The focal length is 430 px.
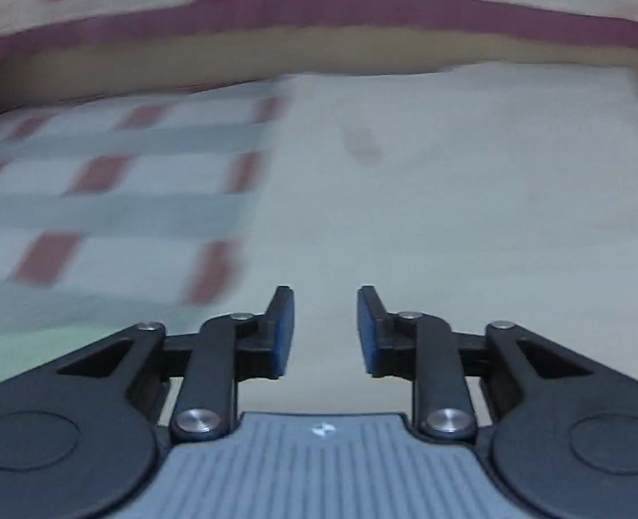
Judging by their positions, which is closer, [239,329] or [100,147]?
[239,329]

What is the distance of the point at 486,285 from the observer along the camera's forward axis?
0.300 metres

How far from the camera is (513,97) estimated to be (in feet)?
1.491

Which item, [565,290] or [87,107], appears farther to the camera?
[87,107]

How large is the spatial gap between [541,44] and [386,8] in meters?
0.221

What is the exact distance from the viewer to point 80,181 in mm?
453

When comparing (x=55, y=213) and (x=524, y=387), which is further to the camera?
(x=55, y=213)

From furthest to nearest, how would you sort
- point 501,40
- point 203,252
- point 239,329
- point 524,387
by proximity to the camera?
point 501,40 → point 203,252 → point 239,329 → point 524,387

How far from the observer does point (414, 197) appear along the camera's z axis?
37.2 centimetres

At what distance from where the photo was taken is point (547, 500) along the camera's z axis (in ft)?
0.149

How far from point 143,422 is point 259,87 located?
56.7 centimetres

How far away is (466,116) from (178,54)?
41.4 cm

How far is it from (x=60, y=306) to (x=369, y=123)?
14.20 inches

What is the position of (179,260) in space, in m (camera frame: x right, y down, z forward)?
(-0.123, 0.003, 0.362)

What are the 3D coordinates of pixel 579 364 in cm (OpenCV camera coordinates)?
(5.4, 2.4, 7.5)

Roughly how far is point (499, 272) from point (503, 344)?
24.2 cm

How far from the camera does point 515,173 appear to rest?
0.385m

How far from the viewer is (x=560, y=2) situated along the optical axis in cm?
41.0

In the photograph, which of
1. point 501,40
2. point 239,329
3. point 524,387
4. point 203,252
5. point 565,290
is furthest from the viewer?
point 501,40

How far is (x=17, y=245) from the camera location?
389 mm

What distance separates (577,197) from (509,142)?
99mm

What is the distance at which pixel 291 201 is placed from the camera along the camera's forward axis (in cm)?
38.5

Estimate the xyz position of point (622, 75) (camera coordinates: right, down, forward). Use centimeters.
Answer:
(44.4, -24.6, 45.5)
